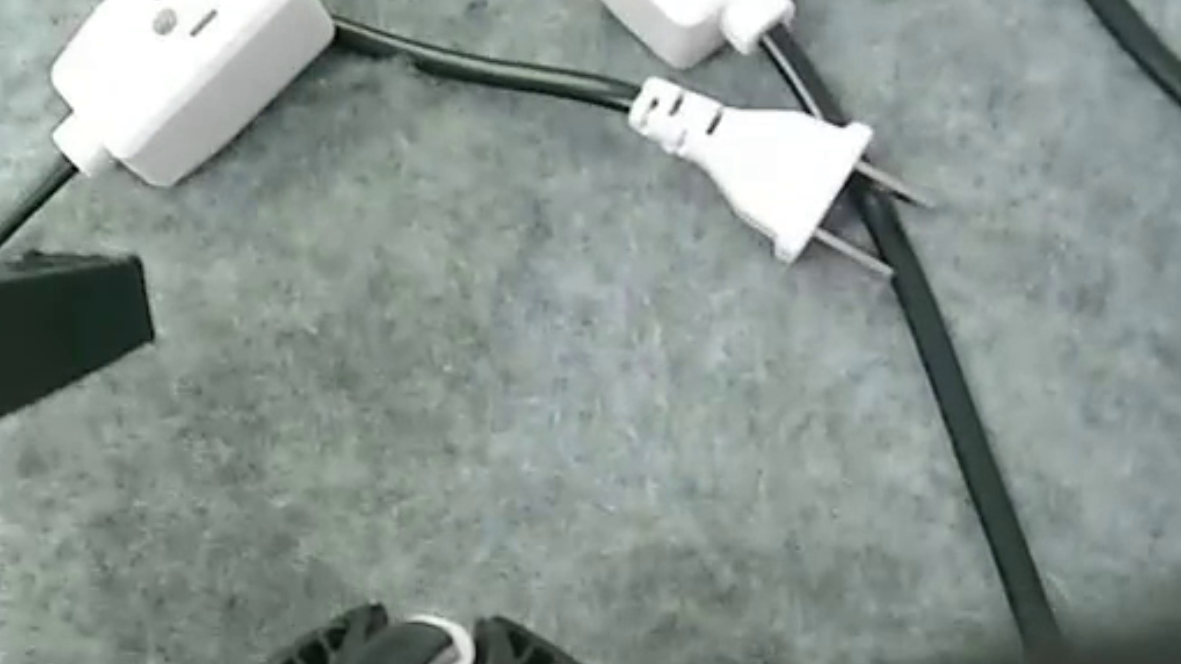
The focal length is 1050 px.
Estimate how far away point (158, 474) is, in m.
0.201
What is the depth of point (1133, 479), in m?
0.169
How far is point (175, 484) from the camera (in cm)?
20.0
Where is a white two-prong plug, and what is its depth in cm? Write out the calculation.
Position in the image: (759, 154)
Endpoints: (754, 228), (780, 110)
Size in the image = sqrt((780 - 754)^2 + (228 - 110)^2) = 121 px
True size ≈ 2.0 cm
Depth = focal length * true size / size in the image = 1050 * 2.0 / 121 = 17.4 cm
